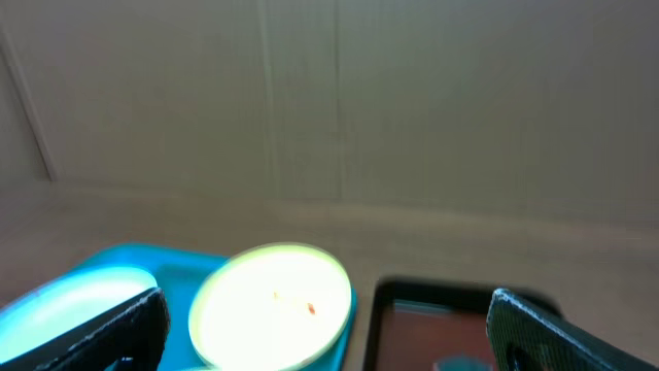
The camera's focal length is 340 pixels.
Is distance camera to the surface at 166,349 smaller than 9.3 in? no
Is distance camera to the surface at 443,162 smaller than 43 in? yes
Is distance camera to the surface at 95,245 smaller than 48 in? yes
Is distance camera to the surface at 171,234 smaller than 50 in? yes
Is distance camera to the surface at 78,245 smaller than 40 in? yes
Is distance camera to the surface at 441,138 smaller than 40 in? yes
